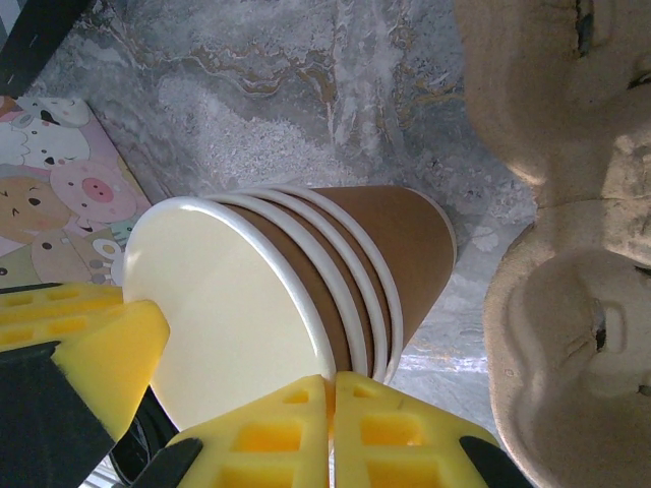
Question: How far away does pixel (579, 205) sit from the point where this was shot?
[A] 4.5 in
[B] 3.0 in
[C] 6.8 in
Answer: A

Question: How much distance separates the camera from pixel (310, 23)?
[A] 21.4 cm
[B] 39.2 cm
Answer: A

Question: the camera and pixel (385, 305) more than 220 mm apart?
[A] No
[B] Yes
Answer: A

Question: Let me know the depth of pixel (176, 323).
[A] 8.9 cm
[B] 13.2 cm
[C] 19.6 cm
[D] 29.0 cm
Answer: B

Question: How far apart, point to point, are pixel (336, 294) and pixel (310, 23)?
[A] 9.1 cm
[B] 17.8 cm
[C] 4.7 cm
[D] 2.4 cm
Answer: B

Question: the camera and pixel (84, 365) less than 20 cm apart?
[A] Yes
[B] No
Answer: A

